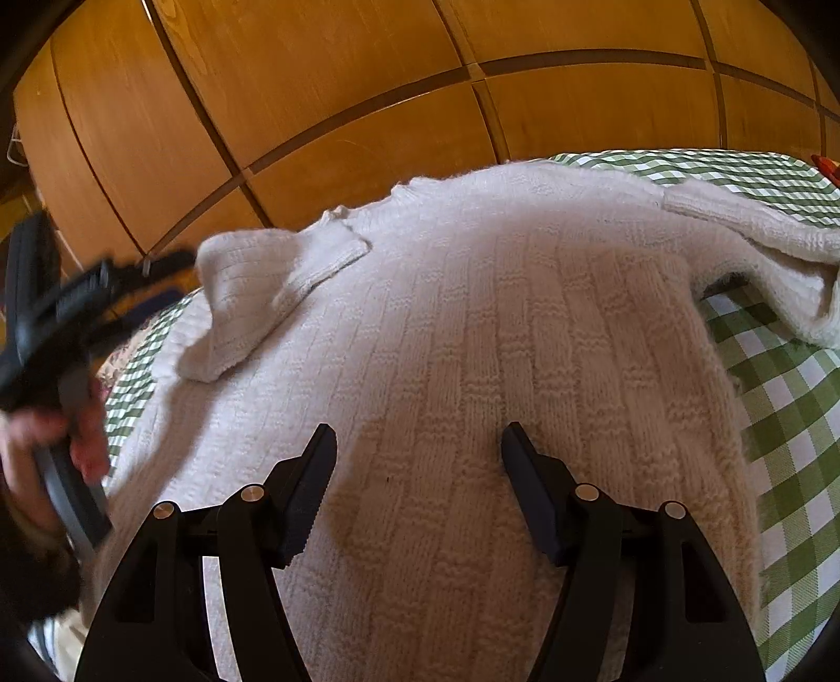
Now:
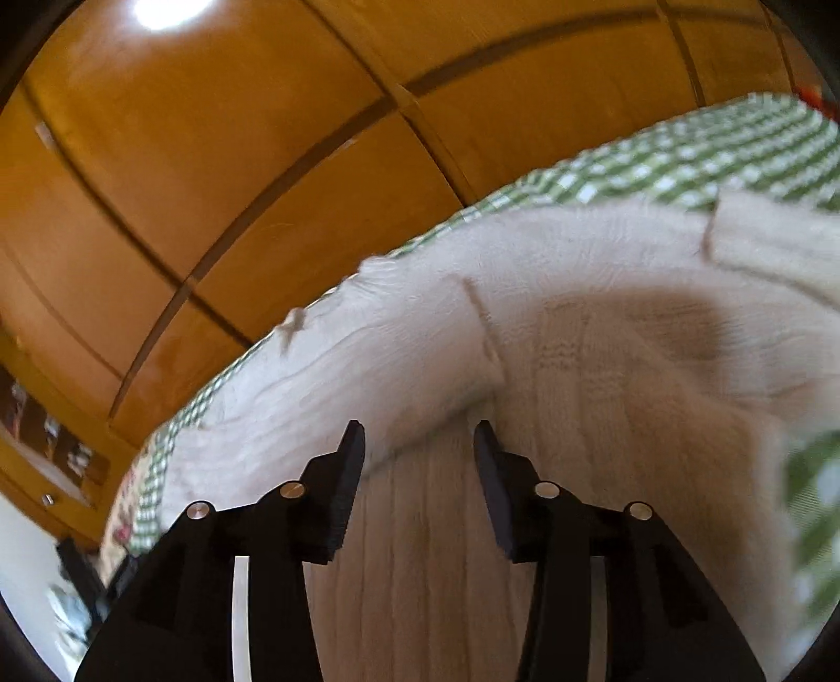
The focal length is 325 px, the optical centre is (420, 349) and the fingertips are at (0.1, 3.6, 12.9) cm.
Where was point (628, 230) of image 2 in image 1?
[612, 184]
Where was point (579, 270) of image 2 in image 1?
[570, 201]
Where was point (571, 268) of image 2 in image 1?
[568, 198]
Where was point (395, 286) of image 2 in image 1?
[435, 194]
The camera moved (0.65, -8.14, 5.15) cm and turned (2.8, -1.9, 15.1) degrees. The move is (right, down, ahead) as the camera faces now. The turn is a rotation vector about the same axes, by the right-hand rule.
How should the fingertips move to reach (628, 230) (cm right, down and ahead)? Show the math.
Match in image 1: (612, 184)
Lens distortion: too large to triangulate
Depth by eye ≈ 14.5 cm
Right of the camera ≈ 11.6 cm
Down from the camera ≈ -6.7 cm
From the fingertips = (right, down, depth) − fingertips = (11.6, -6.7, 14.5) − (0.1, 3.6, 12.9) = (11.5, -10.3, 1.6) cm
Between the fingers? no
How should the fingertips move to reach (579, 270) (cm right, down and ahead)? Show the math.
Match in image 1: (570, 201)
Lens distortion: too large to triangulate
Depth by eye ≈ 15.2 cm
Right of the camera ≈ 8.3 cm
Down from the camera ≈ -4.2 cm
From the fingertips = (right, down, depth) − fingertips = (8.3, -4.2, 15.2) − (0.1, 3.6, 12.9) = (8.2, -7.8, 2.3) cm
Between the fingers? no
